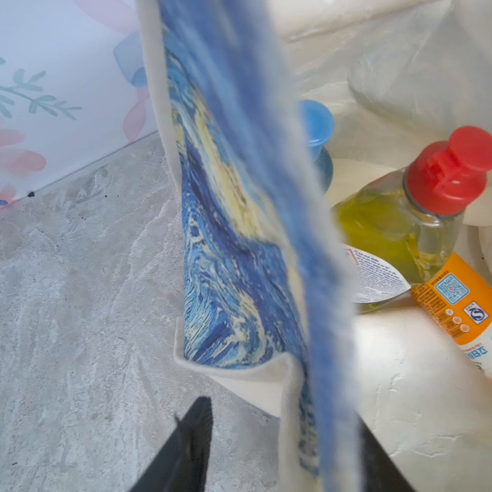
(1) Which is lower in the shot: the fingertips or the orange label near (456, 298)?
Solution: the fingertips
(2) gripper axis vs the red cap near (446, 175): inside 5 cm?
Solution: no
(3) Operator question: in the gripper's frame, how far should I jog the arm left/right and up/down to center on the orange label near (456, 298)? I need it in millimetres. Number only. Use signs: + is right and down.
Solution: +157, +51
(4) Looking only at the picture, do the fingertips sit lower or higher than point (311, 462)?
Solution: higher
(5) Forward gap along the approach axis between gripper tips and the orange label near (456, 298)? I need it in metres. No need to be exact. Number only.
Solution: 0.13
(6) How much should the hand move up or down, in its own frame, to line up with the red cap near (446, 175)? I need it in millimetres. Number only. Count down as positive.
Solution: -63
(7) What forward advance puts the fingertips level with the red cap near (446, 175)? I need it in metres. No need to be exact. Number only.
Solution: 0.05
